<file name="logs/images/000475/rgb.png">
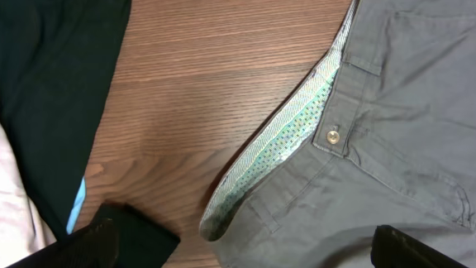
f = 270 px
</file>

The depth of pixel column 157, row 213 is 31 centimeters.
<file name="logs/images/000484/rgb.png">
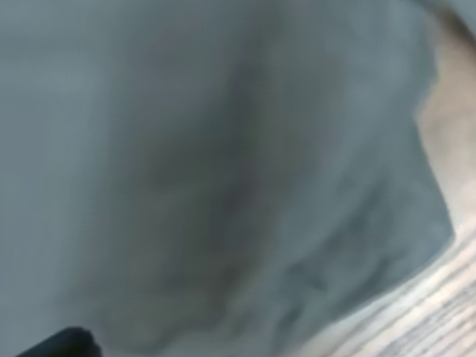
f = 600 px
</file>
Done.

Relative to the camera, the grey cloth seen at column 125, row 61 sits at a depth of 25 centimeters.
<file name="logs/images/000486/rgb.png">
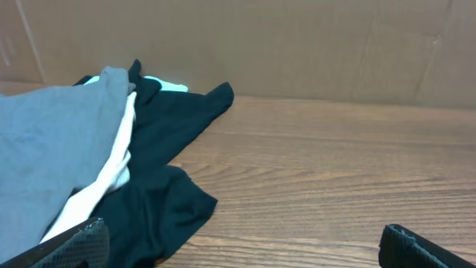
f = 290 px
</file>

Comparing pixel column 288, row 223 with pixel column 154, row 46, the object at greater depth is pixel column 154, row 46.
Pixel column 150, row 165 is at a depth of 38 centimeters.
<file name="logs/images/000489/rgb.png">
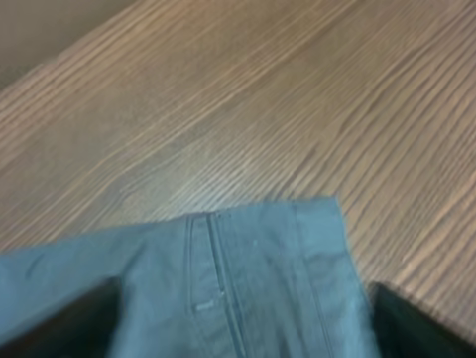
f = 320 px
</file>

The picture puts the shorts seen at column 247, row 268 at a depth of 26 centimeters.
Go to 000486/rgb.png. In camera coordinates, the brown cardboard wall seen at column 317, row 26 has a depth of 55 centimeters.
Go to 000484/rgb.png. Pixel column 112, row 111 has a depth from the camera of 26 centimeters.
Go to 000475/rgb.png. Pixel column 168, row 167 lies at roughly 32 centimeters from the camera.
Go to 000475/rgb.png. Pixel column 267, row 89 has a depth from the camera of 32 centimeters.
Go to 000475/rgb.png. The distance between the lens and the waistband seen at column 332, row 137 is 32 centimeters.
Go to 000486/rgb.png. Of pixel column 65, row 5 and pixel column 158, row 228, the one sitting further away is pixel column 65, row 5.
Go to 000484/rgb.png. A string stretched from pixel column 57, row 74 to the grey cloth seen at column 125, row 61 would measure 3 centimeters.
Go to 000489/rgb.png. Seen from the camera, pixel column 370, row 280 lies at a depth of 25 centimeters.
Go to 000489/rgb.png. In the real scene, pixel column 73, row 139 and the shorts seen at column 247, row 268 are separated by 20 centimeters, point to point.
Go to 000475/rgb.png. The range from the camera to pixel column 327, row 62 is 32 centimeters.
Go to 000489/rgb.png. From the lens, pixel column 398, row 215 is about 27 centimeters away.
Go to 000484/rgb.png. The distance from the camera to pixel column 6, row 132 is 27 centimeters.
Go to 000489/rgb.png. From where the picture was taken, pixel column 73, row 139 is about 30 centimeters away.
